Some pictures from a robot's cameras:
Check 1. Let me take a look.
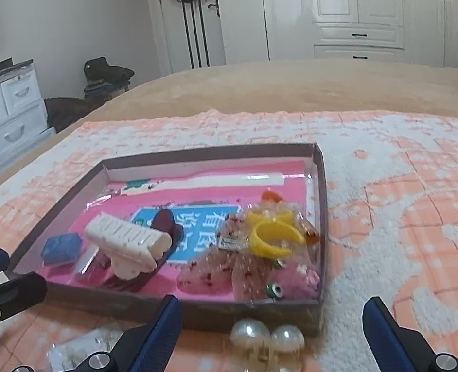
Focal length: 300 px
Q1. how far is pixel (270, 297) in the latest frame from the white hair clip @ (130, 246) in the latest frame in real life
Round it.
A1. approximately 4 inches

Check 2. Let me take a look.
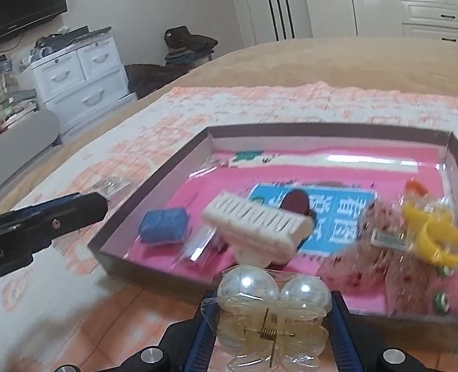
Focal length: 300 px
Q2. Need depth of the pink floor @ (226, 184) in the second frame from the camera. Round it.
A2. approximately 13 inches

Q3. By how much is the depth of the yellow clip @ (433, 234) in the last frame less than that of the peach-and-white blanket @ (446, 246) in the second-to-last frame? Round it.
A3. 2 inches

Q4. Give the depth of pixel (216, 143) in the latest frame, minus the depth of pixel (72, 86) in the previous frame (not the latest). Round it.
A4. -67 inches

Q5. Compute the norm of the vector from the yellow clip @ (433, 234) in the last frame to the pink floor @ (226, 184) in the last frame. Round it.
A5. approximately 9 inches

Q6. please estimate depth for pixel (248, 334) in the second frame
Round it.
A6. approximately 4 inches

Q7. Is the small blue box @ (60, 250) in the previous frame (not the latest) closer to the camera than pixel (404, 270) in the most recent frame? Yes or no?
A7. no

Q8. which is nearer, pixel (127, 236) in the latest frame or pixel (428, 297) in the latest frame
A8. pixel (428, 297) in the latest frame

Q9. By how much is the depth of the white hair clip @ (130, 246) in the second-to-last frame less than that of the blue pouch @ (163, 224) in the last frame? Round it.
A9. 2 inches

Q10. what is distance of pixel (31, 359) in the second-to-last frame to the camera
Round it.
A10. approximately 7 inches

